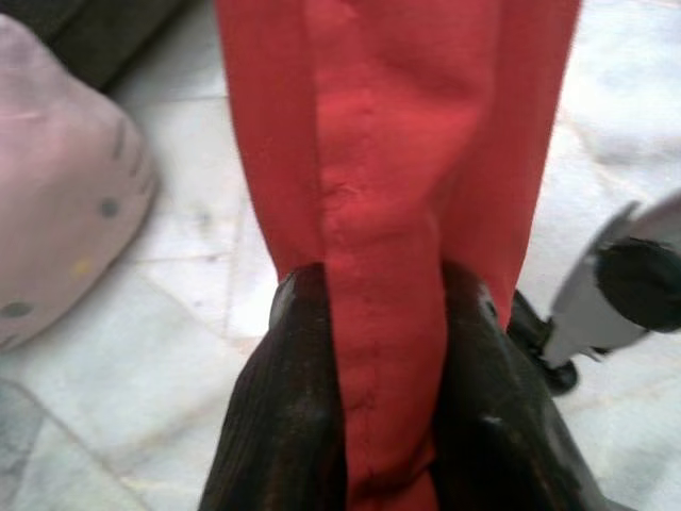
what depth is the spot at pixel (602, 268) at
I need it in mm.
approx. 345 mm
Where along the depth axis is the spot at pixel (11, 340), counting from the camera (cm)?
approx. 62.6 cm
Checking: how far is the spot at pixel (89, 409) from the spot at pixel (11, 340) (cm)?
approx. 15.7 cm
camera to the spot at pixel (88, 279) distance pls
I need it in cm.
approx. 64.7 cm
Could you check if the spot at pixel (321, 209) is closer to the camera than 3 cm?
no
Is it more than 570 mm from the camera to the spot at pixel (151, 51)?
yes
